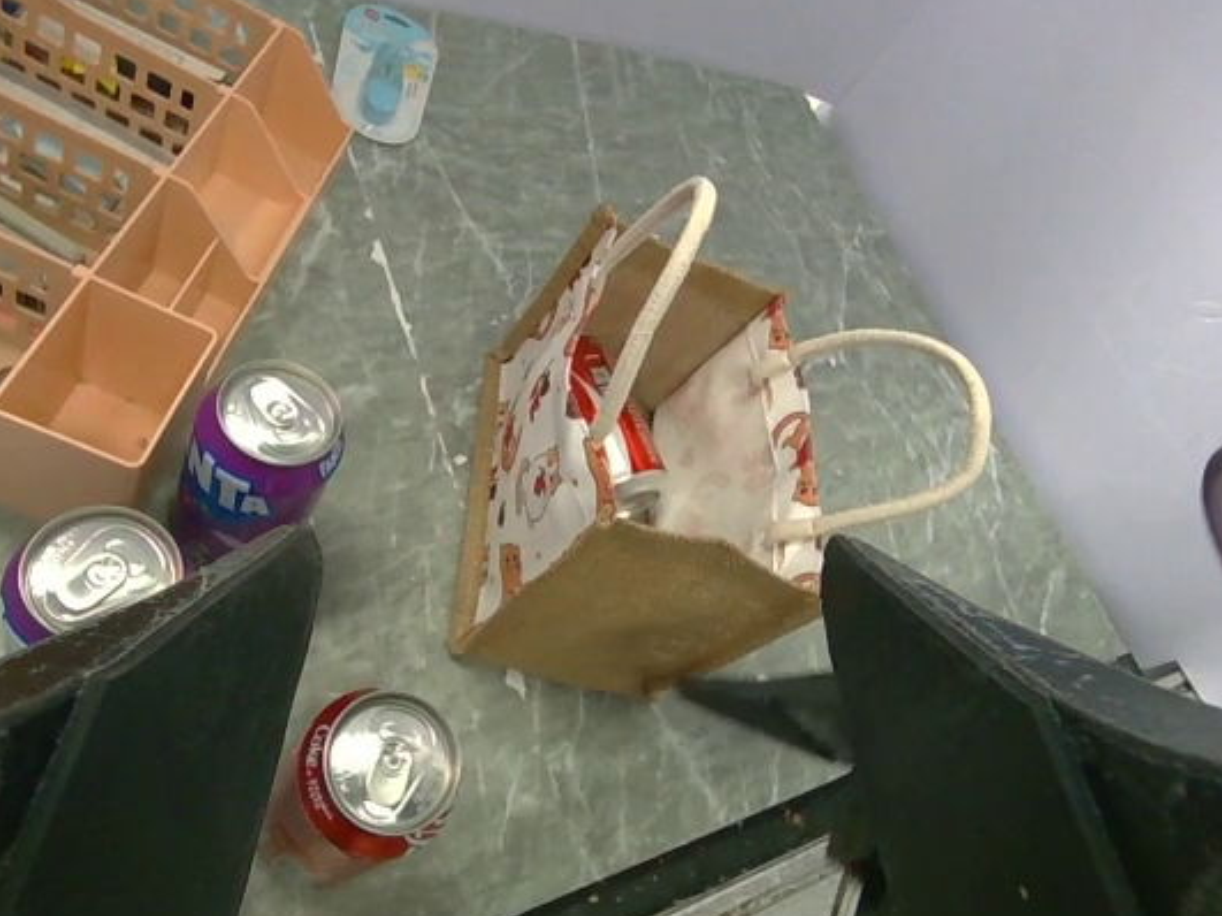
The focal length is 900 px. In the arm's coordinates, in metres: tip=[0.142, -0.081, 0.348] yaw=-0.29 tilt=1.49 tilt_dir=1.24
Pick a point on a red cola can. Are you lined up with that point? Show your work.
Red cola can: at (367, 783)
Going straight down, the gripper lands at: (220, 867)
Offset right in the picture ≈ 0.030 m
Offset up in the picture ≈ 0.015 m
Picture right, in the arm's axes = (cos(yaw), sin(yaw)) = (cos(-0.29), sin(-0.29)) = (0.958, -0.286)
Picture up, in the arm's axes = (-sin(yaw), cos(yaw)) = (0.286, 0.958)
Move = offset right * picture right + offset up * picture up = 0.030 * (0.958, -0.286) + 0.015 * (0.286, 0.958) = (0.033, 0.006) m
New position = tip + move = (0.142, -0.081) + (0.033, 0.006) = (0.175, -0.075) m
Length of the move = sqrt(0.033^2 + 0.006^2) = 0.034 m
Lined up (within 0.02 m)? 0.034 >= 0.02, so no
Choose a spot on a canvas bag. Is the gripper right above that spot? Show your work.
Canvas bag: at (576, 594)
Going straight down, the gripper lands at: (220, 867)
Offset right in the picture ≈ 0.124 m
Offset up in the picture ≈ 0.120 m
Picture right, in the arm's axes = (cos(yaw), sin(yaw)) = (cos(-0.29), sin(-0.29)) = (0.958, -0.286)
Picture up, in the arm's axes = (-sin(yaw), cos(yaw)) = (0.286, 0.958)
Move = offset right * picture right + offset up * picture up = 0.124 * (0.958, -0.286) + 0.120 * (0.286, 0.958) = (0.153, 0.079) m
New position = tip + move = (0.142, -0.081) + (0.153, 0.079) = (0.295, -0.002) m
Length of the move = sqrt(0.153^2 + 0.079^2) = 0.172 m
Lined up (within 0.02 m)? 0.172 >= 0.02, so no
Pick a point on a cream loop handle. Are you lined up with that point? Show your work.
Cream loop handle: at (781, 362)
Going straight down, the gripper lands at: (220, 867)
Offset right in the picture ≈ 0.230 m
Offset up in the picture ≈ 0.272 m
Picture right, in the arm's axes = (cos(yaw), sin(yaw)) = (cos(-0.29), sin(-0.29)) = (0.958, -0.286)
Picture up, in the arm's axes = (-sin(yaw), cos(yaw)) = (0.286, 0.958)
Move = offset right * picture right + offset up * picture up = 0.230 * (0.958, -0.286) + 0.272 * (0.286, 0.958) = (0.298, 0.195) m
New position = tip + move = (0.142, -0.081) + (0.298, 0.195) = (0.440, 0.114) m
Length of the move = sqrt(0.298^2 + 0.195^2) = 0.356 m
Lined up (within 0.02 m)? 0.356 >= 0.02, so no
